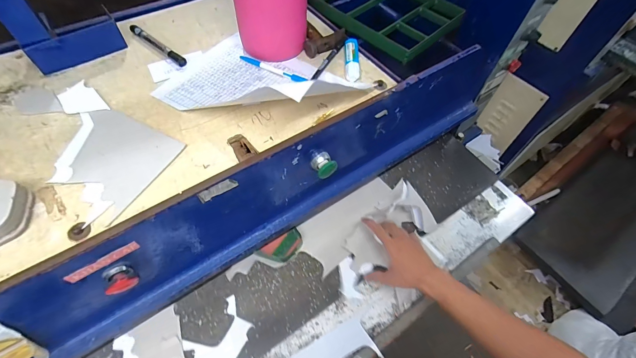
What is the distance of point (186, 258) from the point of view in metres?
0.519

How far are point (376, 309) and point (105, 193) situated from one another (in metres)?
0.514

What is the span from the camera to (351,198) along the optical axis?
2.405 ft

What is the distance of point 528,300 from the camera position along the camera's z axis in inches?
65.80

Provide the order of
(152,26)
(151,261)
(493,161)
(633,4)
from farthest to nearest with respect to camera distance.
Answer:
(493,161) → (633,4) → (152,26) → (151,261)

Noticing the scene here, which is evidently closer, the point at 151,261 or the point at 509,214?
the point at 151,261

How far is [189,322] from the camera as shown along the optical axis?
1.881 ft

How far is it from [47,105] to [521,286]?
2079mm

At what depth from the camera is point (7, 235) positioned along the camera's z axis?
34.2cm

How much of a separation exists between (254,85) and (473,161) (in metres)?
0.618

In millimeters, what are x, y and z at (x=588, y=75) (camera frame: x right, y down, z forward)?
(981, -376, 1126)

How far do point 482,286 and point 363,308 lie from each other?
1388mm

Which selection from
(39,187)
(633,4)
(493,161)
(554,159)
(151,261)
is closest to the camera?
(39,187)

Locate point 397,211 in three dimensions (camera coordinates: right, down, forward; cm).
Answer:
(18.4, 7.5, 72.1)

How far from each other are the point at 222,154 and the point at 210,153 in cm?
1.7

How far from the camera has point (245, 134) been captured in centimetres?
45.6

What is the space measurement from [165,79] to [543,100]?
1.435m

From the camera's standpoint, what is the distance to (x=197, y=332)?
0.565m

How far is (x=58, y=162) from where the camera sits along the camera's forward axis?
1.340ft

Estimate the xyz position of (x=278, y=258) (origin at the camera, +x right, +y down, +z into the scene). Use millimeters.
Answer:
(-80, 160, 622)

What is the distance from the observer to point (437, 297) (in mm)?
508

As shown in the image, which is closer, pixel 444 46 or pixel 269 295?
pixel 269 295

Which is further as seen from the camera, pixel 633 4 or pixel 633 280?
pixel 633 280
